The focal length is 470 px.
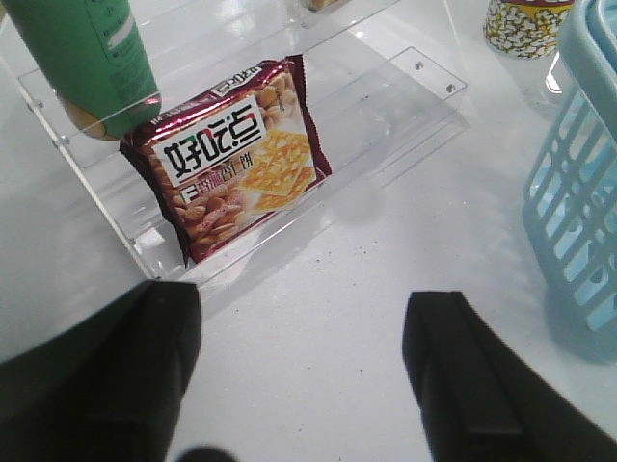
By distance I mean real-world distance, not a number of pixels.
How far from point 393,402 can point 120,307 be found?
0.284 m

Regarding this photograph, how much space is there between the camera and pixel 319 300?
0.378 metres

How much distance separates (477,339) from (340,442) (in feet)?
0.873

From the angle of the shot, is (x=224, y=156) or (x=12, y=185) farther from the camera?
(x=12, y=185)

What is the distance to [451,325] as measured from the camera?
9.7cm

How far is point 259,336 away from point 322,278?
6.8cm

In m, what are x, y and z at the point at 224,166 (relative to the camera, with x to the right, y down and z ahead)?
(-0.062, -0.032, 0.343)

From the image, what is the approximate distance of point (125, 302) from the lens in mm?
100

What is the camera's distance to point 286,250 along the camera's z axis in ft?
1.324

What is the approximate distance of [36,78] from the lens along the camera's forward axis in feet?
1.708

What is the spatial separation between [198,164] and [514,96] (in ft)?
1.161

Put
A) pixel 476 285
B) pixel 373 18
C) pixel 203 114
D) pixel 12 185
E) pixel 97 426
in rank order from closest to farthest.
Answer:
pixel 97 426, pixel 203 114, pixel 476 285, pixel 12 185, pixel 373 18

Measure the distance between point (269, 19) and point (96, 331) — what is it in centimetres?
55.5

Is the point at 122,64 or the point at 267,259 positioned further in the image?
the point at 267,259

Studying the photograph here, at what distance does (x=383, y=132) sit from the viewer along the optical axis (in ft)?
1.570

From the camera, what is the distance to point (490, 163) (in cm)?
45.6

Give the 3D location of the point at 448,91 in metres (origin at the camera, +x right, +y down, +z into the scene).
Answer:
(0.149, -0.126, 0.508)

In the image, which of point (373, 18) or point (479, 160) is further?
point (373, 18)

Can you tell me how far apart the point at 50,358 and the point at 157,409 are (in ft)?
0.063

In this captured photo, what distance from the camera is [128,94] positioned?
0.315 m

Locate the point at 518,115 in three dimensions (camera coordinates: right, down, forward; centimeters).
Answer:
(21.5, -9.8, 49.0)

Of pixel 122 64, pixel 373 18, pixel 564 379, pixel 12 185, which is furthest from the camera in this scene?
pixel 373 18

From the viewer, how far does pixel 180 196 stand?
33.5cm
